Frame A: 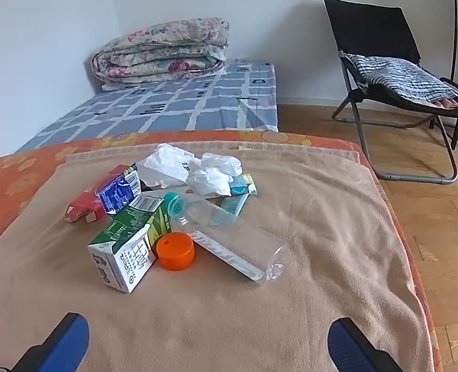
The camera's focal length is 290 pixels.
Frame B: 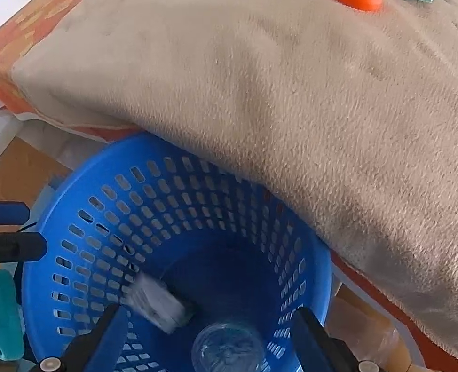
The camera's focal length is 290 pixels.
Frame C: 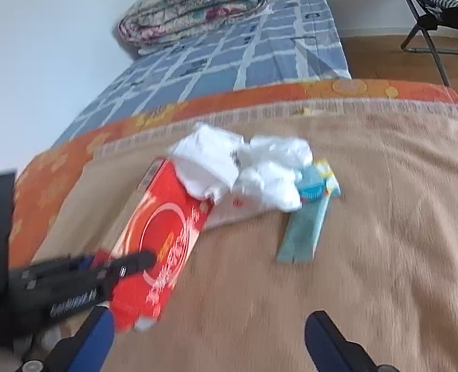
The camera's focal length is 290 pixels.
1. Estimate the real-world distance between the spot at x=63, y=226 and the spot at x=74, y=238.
About 2.3 inches, straight-line.
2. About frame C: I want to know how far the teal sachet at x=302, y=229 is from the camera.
I'd estimate 10.2 inches.
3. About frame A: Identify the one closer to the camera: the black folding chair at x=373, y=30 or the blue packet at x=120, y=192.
Closer: the blue packet
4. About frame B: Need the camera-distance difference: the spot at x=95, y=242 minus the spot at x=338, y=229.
It's 5.6 inches deeper.
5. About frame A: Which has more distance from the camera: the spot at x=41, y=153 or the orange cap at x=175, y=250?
I'd go with the spot at x=41, y=153.
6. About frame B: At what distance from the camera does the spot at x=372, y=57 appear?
I'd say 7.1 inches.
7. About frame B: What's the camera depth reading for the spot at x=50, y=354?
Roughly 6.7 inches from the viewpoint.
